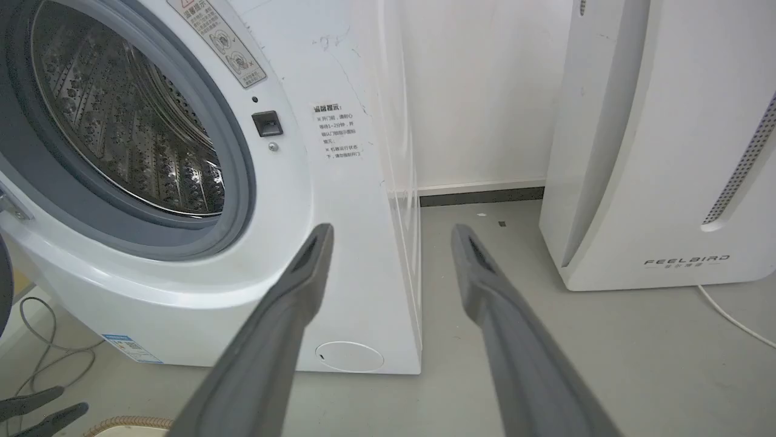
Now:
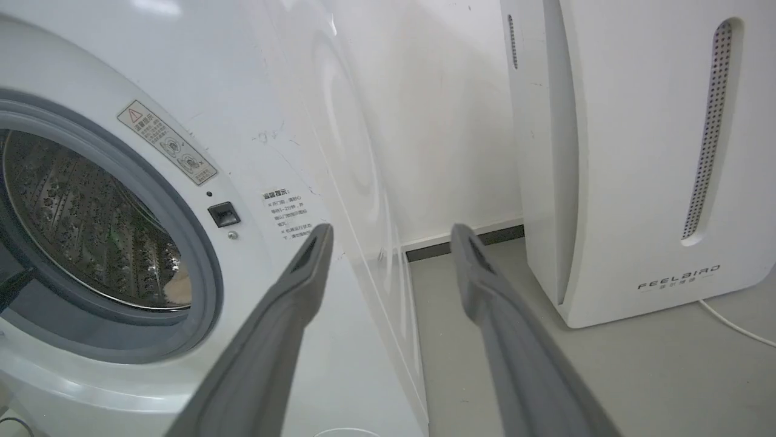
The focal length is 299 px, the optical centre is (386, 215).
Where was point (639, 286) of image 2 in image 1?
[646, 262]
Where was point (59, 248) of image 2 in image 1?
[82, 141]
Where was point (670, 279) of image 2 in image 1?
[678, 260]
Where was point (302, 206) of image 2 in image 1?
[351, 125]
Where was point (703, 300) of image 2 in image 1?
[702, 285]
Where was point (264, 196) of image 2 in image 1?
[315, 109]
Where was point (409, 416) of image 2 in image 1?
[409, 342]
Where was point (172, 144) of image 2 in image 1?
[222, 38]
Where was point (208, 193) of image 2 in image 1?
[254, 98]
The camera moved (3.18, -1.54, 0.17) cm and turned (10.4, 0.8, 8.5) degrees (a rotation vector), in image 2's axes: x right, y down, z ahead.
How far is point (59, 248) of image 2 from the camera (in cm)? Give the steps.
Match in image 1: (82, 141)
Lens distortion: too large to triangulate
Depth ≈ 49.2 cm
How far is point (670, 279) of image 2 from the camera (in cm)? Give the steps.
Match in image 1: (678, 260)
Lens distortion: too large to triangulate
Depth ≈ 50.7 cm
